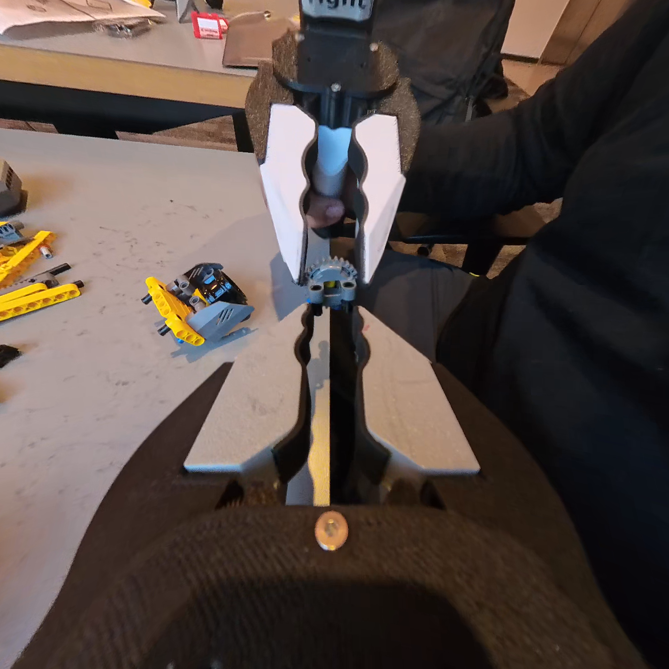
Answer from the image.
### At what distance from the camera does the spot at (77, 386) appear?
The camera is 179 mm from the spot at (77, 386).

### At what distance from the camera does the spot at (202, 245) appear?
The camera is 268 mm from the spot at (202, 245).

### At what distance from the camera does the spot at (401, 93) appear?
The camera is 162 mm from the spot at (401, 93).

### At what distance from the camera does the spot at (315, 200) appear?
The camera is 209 mm from the spot at (315, 200).

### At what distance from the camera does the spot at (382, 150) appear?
The camera is 150 mm from the spot at (382, 150).

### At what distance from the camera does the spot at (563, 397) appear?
The camera is 183 mm from the spot at (563, 397).

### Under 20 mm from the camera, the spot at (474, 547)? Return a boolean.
false

